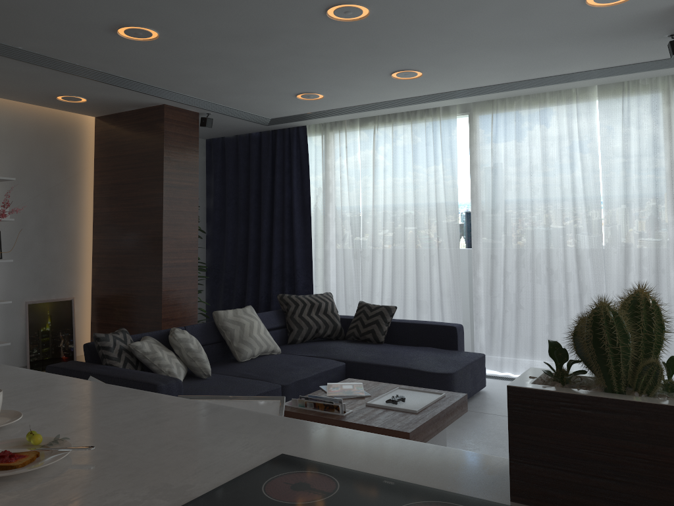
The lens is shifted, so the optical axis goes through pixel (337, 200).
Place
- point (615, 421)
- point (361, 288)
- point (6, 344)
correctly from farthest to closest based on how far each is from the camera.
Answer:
point (361, 288) > point (6, 344) > point (615, 421)

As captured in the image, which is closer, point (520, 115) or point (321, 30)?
point (321, 30)

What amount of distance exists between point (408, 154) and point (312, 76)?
69.6 inches

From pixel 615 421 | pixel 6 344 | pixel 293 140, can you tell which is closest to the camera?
pixel 615 421

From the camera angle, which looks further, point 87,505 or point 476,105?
point 476,105

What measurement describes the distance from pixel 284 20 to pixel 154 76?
1.61m

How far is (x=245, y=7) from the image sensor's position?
129 inches

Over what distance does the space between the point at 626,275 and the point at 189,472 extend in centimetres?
451

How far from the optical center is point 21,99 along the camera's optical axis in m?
5.31

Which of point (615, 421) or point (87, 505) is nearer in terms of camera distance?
point (615, 421)

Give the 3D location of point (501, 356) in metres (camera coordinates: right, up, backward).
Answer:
(1.51, -1.42, -5.35)

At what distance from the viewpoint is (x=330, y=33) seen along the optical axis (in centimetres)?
371

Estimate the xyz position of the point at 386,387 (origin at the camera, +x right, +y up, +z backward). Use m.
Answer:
(0.30, -1.14, -3.54)

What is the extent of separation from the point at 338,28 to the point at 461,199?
2.73 metres

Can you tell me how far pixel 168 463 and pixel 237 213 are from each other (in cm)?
597

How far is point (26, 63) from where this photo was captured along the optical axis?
14.0ft

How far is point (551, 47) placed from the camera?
13.2ft

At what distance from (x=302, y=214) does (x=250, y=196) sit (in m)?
0.75

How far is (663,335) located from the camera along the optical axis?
1.04m

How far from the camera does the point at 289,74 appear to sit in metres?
4.58

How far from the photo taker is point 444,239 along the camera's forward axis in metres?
5.79

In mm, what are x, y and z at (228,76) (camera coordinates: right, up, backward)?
(-861, 993, -4626)

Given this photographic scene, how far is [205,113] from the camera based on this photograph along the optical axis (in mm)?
5953
